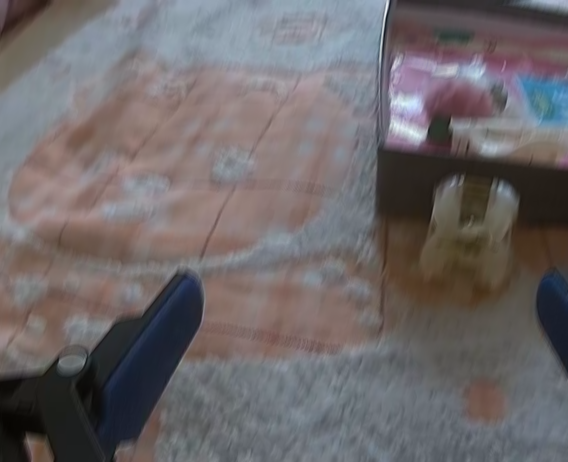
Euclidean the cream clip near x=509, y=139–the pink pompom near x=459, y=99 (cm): 3.3
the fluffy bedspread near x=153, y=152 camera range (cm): 22.8
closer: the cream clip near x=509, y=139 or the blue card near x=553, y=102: cream clip
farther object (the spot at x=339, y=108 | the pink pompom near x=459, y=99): spot at x=339, y=108
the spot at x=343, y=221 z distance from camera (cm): 18.2
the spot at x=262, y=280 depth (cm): 16.4
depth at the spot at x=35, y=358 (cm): 14.5
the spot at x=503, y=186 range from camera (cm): 14.0
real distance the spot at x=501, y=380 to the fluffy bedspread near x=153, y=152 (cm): 20.5
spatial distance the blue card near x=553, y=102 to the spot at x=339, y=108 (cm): 14.7
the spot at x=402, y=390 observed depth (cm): 12.7
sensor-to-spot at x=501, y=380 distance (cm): 12.3
